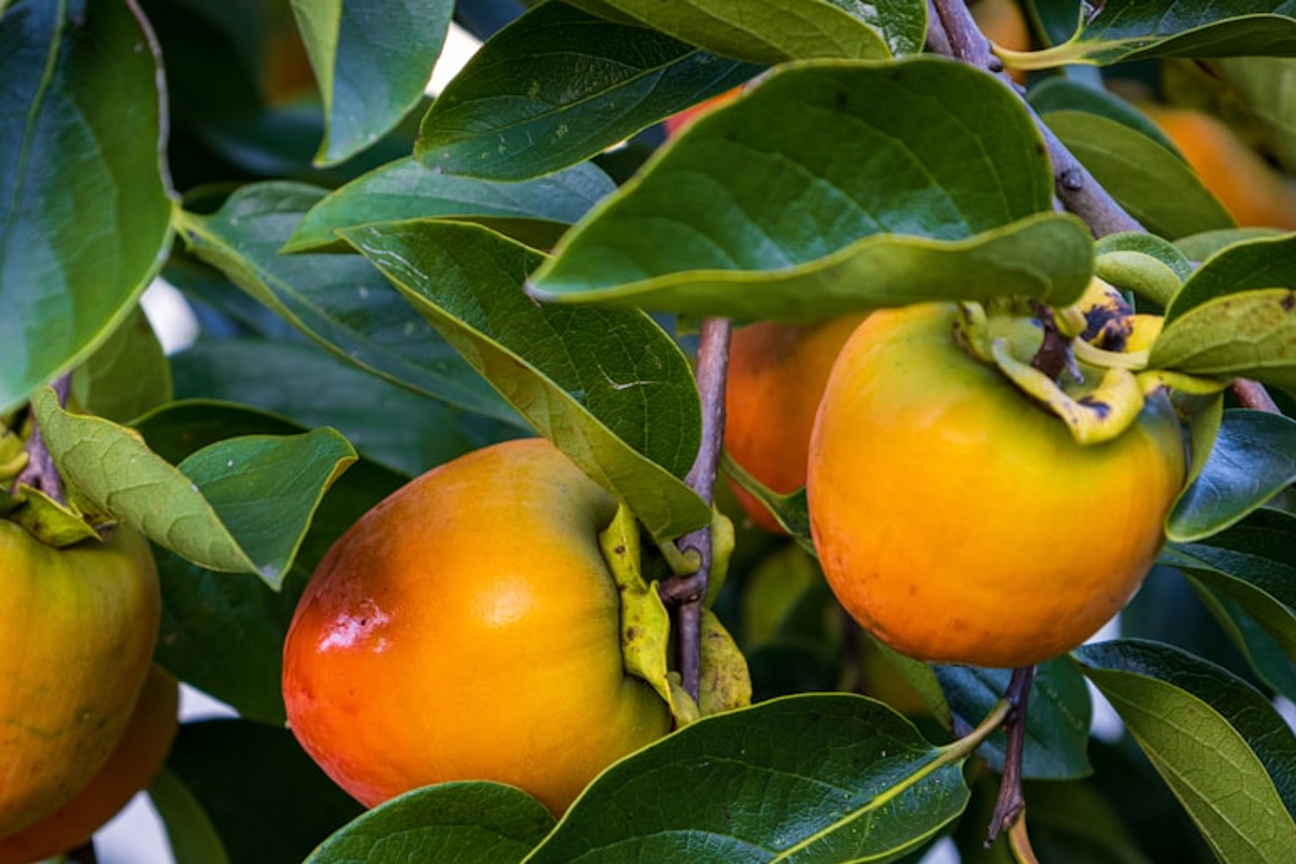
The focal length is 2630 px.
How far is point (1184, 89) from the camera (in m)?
0.694
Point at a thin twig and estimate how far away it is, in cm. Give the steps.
Position in the image: (1012, 754)
Edge pixels: (992, 843), (1024, 665)
Span in pixels = sqrt((1024 - 992)^2 + (843 - 665)^2) = 181 px
Actual span: about 3.5 cm
Depth = focal length * actual span / span in pixels = 2630 * 3.5 / 181 = 50.9 cm
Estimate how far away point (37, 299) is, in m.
0.432
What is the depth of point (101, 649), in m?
0.508
